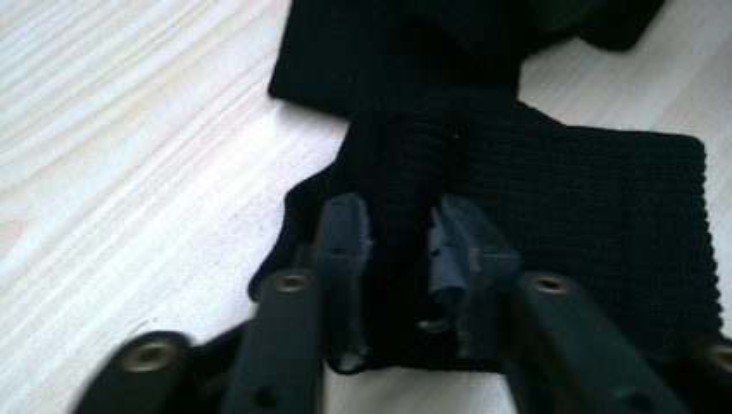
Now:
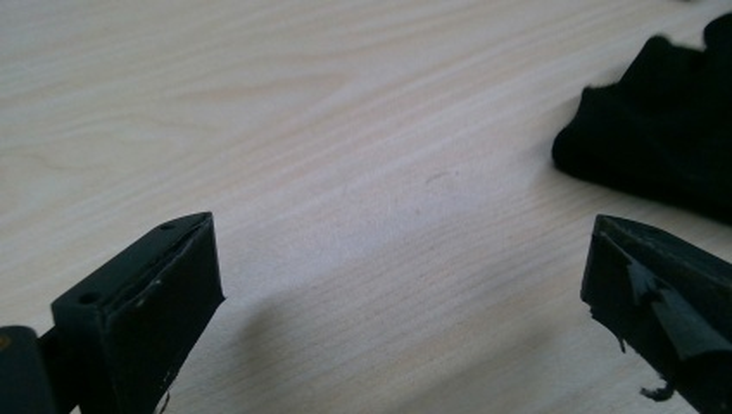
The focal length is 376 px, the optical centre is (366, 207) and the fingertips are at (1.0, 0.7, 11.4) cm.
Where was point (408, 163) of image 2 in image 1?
[102, 322]
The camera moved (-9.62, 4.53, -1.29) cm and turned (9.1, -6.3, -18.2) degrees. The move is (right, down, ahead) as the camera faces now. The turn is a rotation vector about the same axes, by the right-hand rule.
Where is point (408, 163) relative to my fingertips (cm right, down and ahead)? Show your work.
Match in image 1: (102, 322)
Lens distortion: small
With the camera's turn undone = (102, 322) rotated by (-9.1, 6.3, 18.2) degrees = (119, 297)
Parallax in x = 119 − 408 = -289 px
Pixels from centre = 119 − 366 = -247 px
Depth = (focal length × move right − pixels from centre × move ahead) ÷ parallax = (376 × (-9.62) − (-247) × (-1.29)) ÷ (-289) = (-3617.12 − 318.63) ÷ (-289) = -3935.75 ÷ (-289) = 13.6 cm
Right of the camera = (x − centre x) × depth ÷ focal length = (408 − 366) × 13.6 ÷ 376 = 1.5 cm
Down from the camera = (y − centre y) × depth ÷ focal length = (163 − 207) × 13.6 ÷ 376 = -1.6 cm
From the fingertips = (right, down, depth) − fingertips = (1.5, -1.6, 13.6) − (1.0, 0.7, 11.4) = (0.5, -2.3, 2.2) cm
If I closed now, would that point be between the fingertips? no
